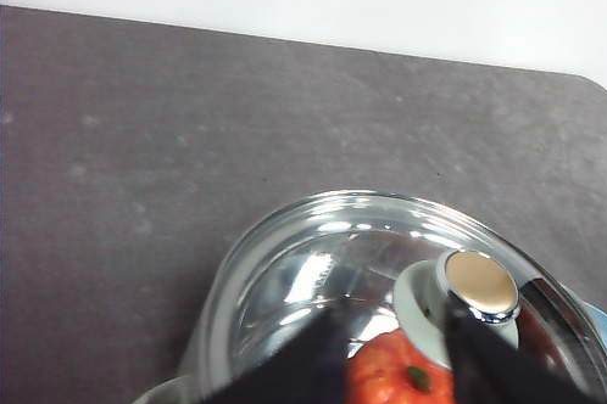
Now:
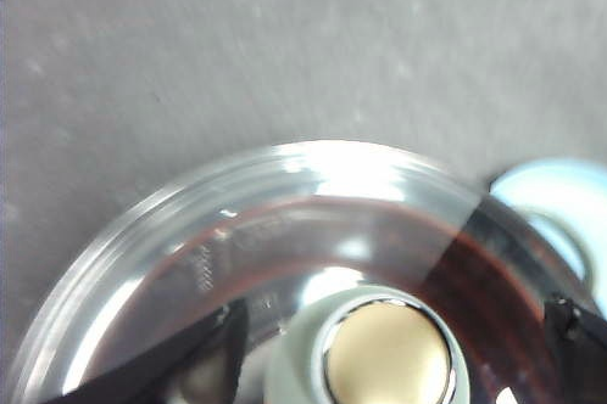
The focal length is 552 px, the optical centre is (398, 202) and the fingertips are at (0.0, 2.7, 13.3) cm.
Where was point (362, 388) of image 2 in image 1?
[467, 287]
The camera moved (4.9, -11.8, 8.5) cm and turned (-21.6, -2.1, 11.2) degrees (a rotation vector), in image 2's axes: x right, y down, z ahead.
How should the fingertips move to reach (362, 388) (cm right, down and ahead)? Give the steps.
Same point in image 1: (467, 287)
Lens distortion: small
Corrected for the turn = (467, 287) rotated by (21.6, 2.1, -11.2) degrees = (484, 60)
Parallax in y = 60 - 388 = -328 px
Pixels from centre = 60 - 202 = -142 px
Depth = (focal length * move down - pixels from centre * move ahead) / parallax = (552 * (-11.8) - (-142) * 8.5) / (-328) = (-6513.6 - (-1207)) / (-328) = -5306.6 / (-328) = 16.2 cm
Right of the camera = (x - centre x) * depth / focal length = (362 - 398) * 16.2 / 552 = -1.1 cm
Down from the camera = (y - centre y) * depth / focal length = (388 - 202) * 16.2 / 552 = 5.5 cm
Offset = (right, down, depth) - fingertips = (-1.1, 5.5, 16.2) - (0.0, 2.7, 13.3) = (-1.1, 2.8, 2.9) cm
Would the fingertips close on that exact spot? no
